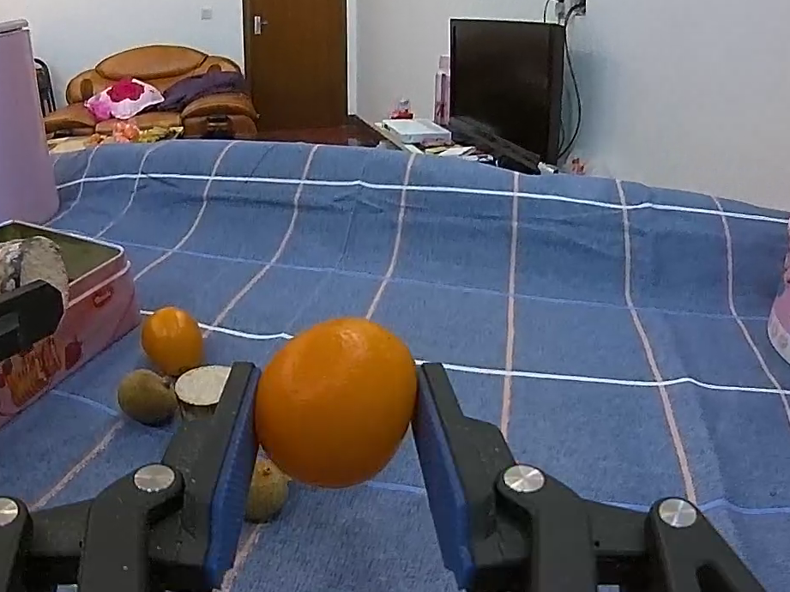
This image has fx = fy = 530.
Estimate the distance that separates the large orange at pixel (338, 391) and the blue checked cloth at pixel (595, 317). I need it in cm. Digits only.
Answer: 27.2
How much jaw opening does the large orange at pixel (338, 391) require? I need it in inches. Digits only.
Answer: 1.3
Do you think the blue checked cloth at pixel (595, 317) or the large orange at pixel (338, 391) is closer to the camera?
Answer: large orange
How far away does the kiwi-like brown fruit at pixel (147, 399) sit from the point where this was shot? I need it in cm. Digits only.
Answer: 22.9
